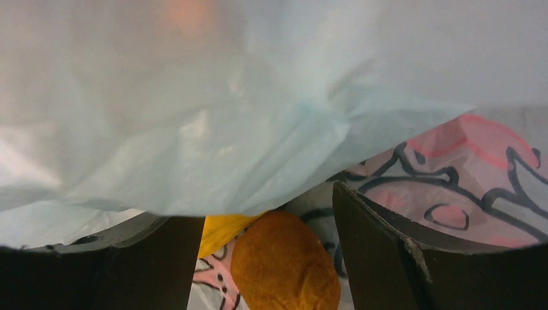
Of the spot at (419, 104) and the spot at (389, 216), the one nearer the lens is the spot at (389, 216).
The z-distance from the camera to the spot at (419, 279) is 6 centimeters.
The spot at (501, 127) appears at a camera distance of 15 centimeters.
distance from the spot at (389, 216) to the spot at (531, 15) is roughly 14 centimeters
